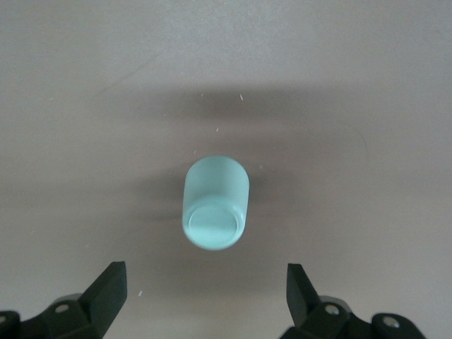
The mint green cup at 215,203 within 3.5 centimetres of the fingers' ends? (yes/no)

no

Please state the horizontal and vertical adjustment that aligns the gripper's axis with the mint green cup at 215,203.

right 0.1 centimetres and up 2.4 centimetres

